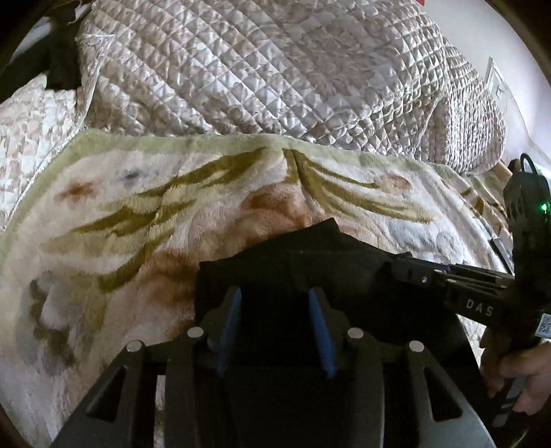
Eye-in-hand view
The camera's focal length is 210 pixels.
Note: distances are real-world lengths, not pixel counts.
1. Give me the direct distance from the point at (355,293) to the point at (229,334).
0.09 m
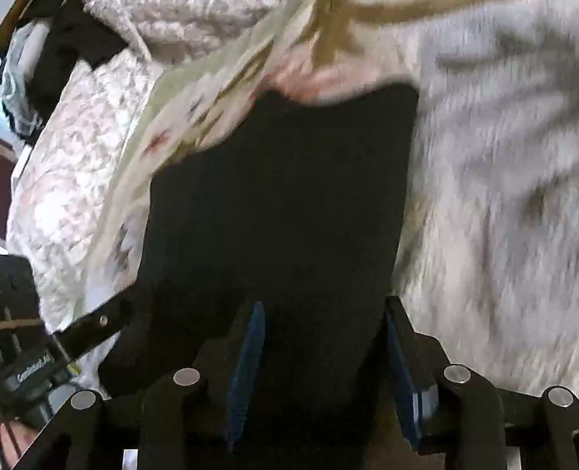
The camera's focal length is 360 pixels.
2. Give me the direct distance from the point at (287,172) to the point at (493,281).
0.10 m
